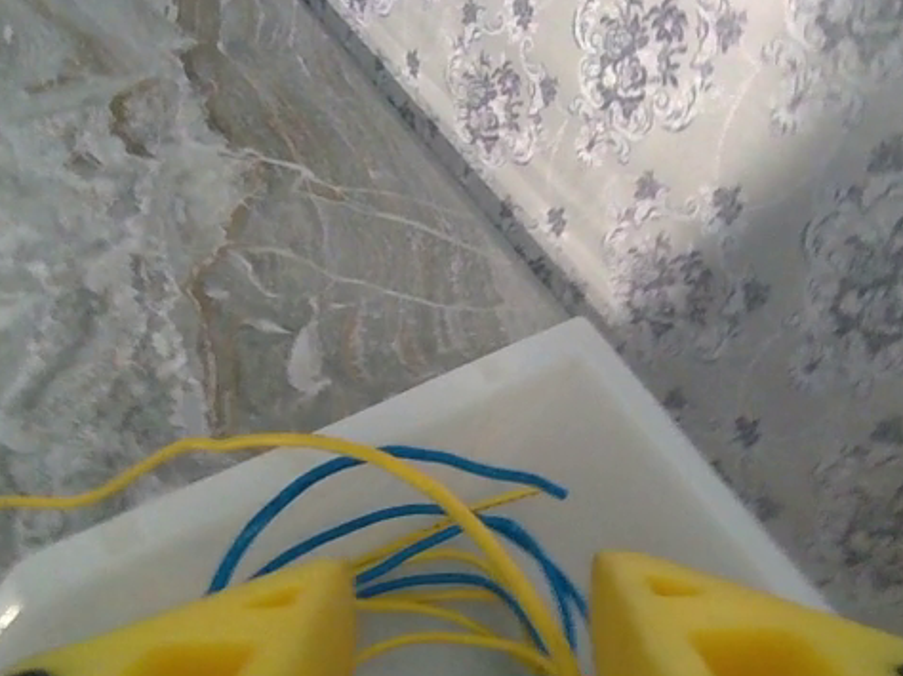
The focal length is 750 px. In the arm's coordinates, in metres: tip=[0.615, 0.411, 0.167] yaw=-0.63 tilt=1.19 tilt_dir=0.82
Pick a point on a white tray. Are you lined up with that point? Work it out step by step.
White tray: at (549, 404)
Where the gripper would land if lowered straight down: below the picture
Error right in the picture ≈ 0.038 m
Error up in the picture ≈ 0.072 m
Picture right, in the arm's axes = (cos(yaw), sin(yaw)) = (cos(-0.63), sin(-0.63)) = (0.808, -0.589)
Picture up, in the arm's axes = (-sin(yaw), cos(yaw)) = (0.589, 0.808)
Move = error right · picture right + error up · picture up = 0.038 · (0.808, -0.589) + 0.072 · (0.589, 0.808) = (0.073, 0.036) m
New position = tip + move = (0.615, 0.411) + (0.073, 0.036) = (0.688, 0.447) m
Length of the move = √(0.073² + 0.036²) = 0.081 m
Lined up (within 0.02 m)? 0.081 ≥ 0.02, so no
